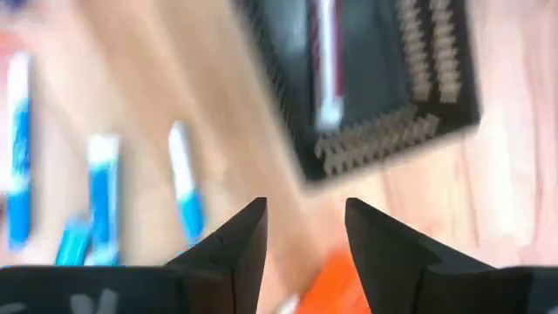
Q: Moving forward 0.08 m along where it's aimed, does the hand stay short of the black bin at <383, 78>?
A) No
B) Yes
A: B)
Q: hmm, the black bin at <383, 78>... left of my hand or right?
A) left
B) right
A: B)
Q: In the gripper's own coordinates, how far up or down is the black bin at <383, 78> from its approach axis?
A) 0.037 m up
B) 0.037 m down
A: A)
